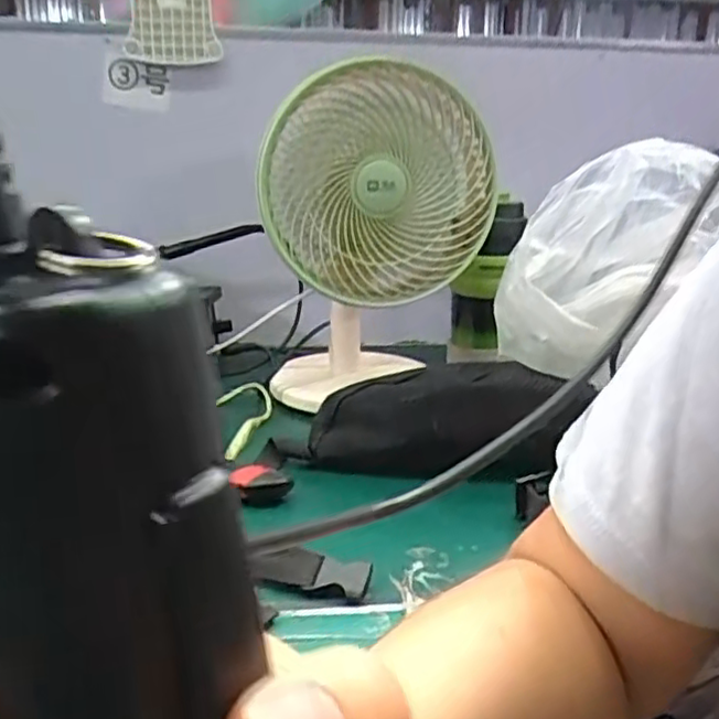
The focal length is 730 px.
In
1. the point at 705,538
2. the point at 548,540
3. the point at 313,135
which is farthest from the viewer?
the point at 313,135

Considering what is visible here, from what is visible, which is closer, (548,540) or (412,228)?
(548,540)

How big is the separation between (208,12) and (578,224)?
492 mm

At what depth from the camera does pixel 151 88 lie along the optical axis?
92.8cm

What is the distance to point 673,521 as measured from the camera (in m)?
0.279

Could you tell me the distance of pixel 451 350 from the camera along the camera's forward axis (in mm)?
898

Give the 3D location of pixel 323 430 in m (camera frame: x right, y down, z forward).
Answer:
(-0.032, 0.063, 0.650)

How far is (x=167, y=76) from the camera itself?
890 millimetres

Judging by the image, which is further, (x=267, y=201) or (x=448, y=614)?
(x=267, y=201)

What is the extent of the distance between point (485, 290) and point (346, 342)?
17.5 centimetres

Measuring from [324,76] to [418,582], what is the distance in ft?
1.475

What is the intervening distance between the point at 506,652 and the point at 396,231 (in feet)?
1.665

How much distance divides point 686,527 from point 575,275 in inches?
18.90

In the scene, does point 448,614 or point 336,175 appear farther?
point 336,175

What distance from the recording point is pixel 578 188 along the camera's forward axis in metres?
0.692

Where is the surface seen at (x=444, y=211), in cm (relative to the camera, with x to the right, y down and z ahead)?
(8.3, -14.5, 71.7)

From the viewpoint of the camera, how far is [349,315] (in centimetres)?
78.5

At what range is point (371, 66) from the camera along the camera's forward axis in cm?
69.1

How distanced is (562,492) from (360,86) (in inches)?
20.06

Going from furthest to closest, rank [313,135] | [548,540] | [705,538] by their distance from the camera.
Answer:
[313,135]
[548,540]
[705,538]

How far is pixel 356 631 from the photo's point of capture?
1.391 ft

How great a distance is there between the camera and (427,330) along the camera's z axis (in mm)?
1039

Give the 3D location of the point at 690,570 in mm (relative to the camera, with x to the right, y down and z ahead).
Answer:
(126, 80, 279)
